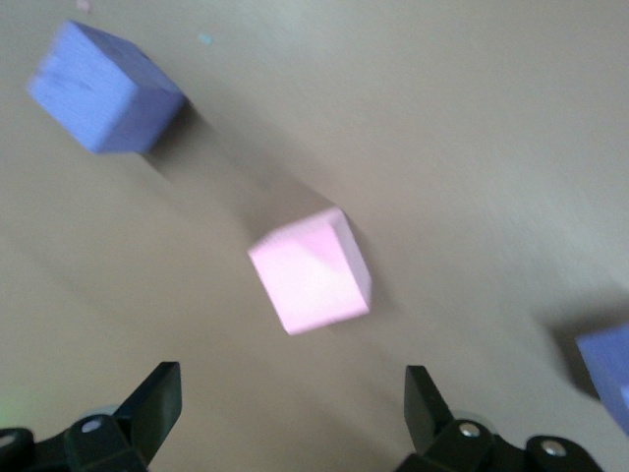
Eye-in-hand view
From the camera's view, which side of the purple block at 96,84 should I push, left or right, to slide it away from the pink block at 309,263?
Right.

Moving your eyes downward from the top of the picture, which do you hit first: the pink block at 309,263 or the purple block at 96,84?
The purple block.

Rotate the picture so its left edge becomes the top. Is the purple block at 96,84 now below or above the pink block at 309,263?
Above.

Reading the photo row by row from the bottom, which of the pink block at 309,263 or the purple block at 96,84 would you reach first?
The pink block.

